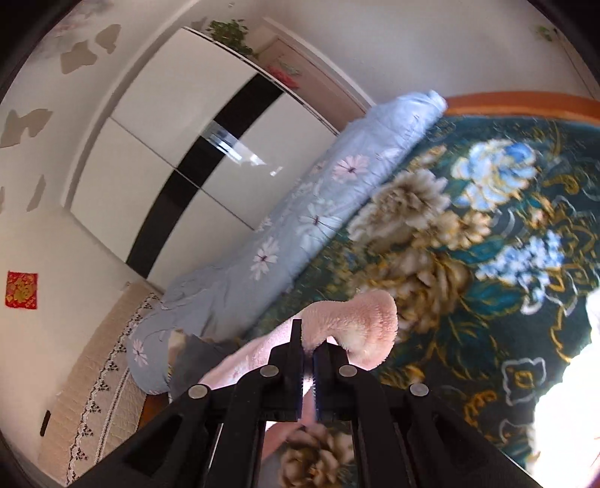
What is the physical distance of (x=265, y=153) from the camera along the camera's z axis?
1.616m

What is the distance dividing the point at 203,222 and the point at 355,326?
6.199 feet

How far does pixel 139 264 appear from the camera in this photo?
1.807 metres

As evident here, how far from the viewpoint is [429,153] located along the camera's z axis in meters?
0.492

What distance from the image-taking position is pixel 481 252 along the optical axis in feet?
0.836

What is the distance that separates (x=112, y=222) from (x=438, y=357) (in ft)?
8.043

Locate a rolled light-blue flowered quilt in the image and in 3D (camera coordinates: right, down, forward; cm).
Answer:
(300, 225), at (-1.3, -12.6, 72.2)

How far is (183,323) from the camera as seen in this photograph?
98.1 cm

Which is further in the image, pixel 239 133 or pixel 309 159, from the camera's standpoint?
pixel 309 159

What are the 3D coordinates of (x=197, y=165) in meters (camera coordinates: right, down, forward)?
(-0.840, -0.781, 1.552)

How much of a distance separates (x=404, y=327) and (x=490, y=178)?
309mm

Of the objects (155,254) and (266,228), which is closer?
(266,228)

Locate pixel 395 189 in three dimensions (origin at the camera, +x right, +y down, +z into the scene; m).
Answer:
(0.231, -0.193, 0.532)

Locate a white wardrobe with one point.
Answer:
[180, 142]

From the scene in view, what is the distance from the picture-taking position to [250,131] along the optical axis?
4.972 ft

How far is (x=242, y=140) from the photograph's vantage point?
1.541 metres

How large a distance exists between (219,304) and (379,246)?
0.776m

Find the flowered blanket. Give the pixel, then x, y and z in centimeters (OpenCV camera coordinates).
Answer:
(487, 262), at (24.7, -0.3, 23.8)

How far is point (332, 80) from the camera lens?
2594mm

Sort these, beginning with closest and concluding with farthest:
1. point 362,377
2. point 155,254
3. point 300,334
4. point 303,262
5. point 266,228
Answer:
point 362,377
point 300,334
point 303,262
point 266,228
point 155,254
